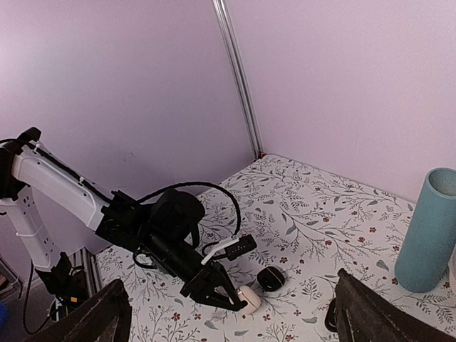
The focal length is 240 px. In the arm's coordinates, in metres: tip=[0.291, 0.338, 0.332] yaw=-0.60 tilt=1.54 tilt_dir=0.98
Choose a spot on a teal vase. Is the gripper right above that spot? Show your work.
Teal vase: at (429, 241)
Going straight down, the gripper lands: below the picture
Offset right in the picture ≈ 0.242 m
Offset up in the picture ≈ 0.116 m
Picture right, in the arm's axes = (cos(yaw), sin(yaw)) = (cos(-0.60), sin(-0.60)) = (0.825, -0.565)
Picture up, in the arm's axes = (-sin(yaw), cos(yaw)) = (0.565, 0.825)
Move = offset right × picture right + offset up × picture up = 0.242 × (0.825, -0.565) + 0.116 × (0.565, 0.825) = (0.265, -0.041) m
Target = tip + move = (0.291, 0.338) + (0.265, -0.041) = (0.556, 0.297) m
Distance to move = √(0.265² + (-0.041)²) = 0.268 m
Lined up (within 0.02 m)? 0.268 ≥ 0.02, so no
